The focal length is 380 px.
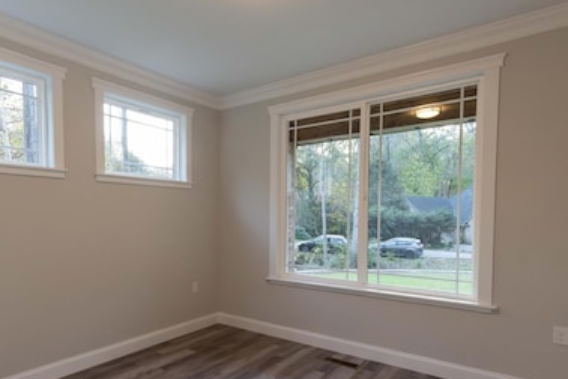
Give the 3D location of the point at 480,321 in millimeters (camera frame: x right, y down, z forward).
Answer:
(1371, 972, 2975)

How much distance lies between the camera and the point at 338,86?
3664mm

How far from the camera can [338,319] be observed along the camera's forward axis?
3498mm

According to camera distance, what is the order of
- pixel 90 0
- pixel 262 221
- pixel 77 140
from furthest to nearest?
1. pixel 262 221
2. pixel 77 140
3. pixel 90 0

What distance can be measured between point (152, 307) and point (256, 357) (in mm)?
1072

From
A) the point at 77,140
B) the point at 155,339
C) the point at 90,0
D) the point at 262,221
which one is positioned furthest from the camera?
the point at 262,221

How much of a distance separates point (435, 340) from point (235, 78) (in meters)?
2.82

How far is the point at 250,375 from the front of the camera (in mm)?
2839

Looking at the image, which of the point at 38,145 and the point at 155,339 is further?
the point at 155,339

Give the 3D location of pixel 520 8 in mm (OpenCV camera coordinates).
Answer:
(1408, -1089, 2834)

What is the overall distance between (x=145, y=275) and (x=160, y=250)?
293mm

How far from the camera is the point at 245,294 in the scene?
402 cm

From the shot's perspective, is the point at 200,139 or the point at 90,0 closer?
the point at 90,0

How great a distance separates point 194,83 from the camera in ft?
12.4

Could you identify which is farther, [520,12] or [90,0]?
[520,12]

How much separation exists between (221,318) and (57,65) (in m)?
2.96

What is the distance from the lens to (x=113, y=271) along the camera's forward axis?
3.01 m

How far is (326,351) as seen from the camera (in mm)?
3470

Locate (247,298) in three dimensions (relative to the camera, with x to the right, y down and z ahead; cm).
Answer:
(-42, 118, 400)

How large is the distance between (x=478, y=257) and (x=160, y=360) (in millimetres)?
2595

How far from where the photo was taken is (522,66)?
3.00 metres

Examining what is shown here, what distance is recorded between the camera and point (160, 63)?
3.27m

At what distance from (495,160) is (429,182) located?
462 millimetres
